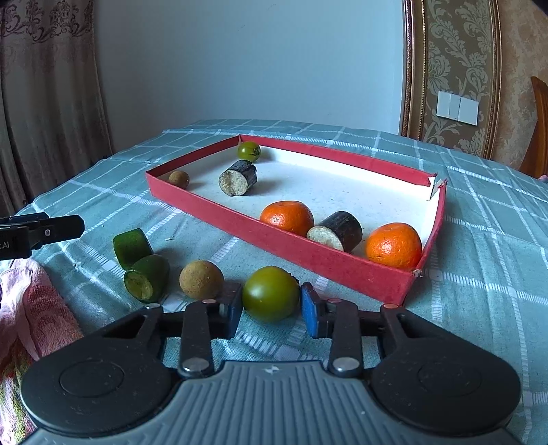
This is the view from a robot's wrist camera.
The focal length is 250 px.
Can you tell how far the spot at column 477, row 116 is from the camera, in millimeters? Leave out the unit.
614
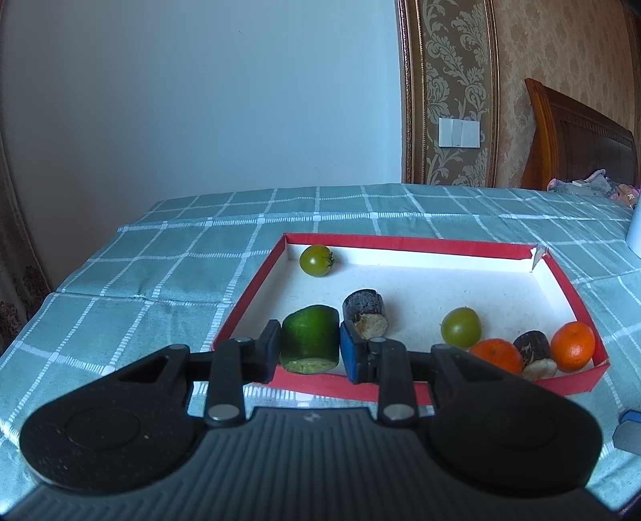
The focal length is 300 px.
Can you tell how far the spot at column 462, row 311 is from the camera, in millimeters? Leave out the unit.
216
